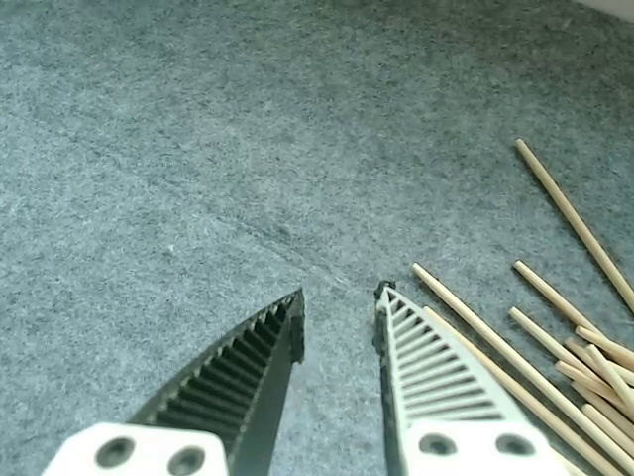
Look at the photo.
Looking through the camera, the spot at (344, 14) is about 33.0 cm away.
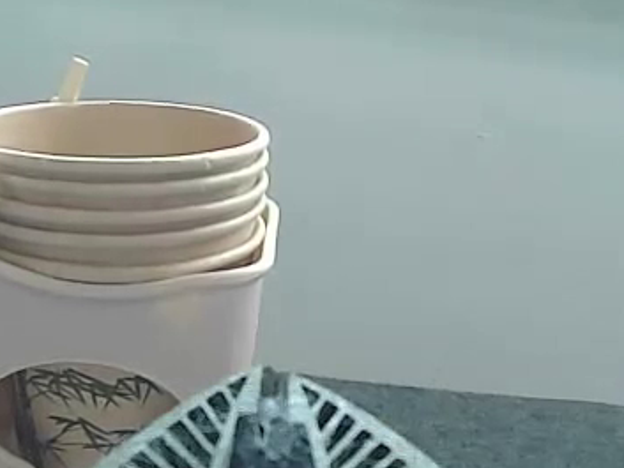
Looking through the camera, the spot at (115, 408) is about 18.9 cm away.
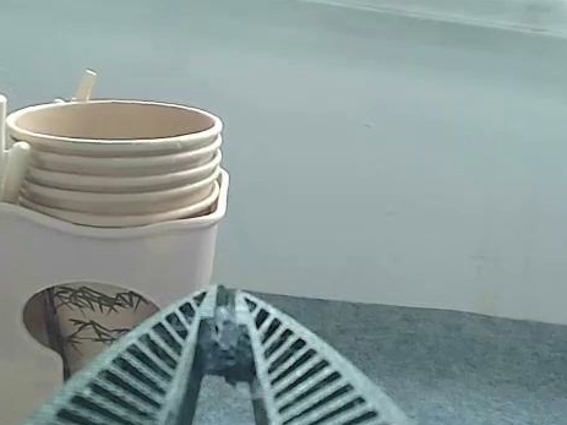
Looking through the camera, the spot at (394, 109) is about 43.9 cm away.
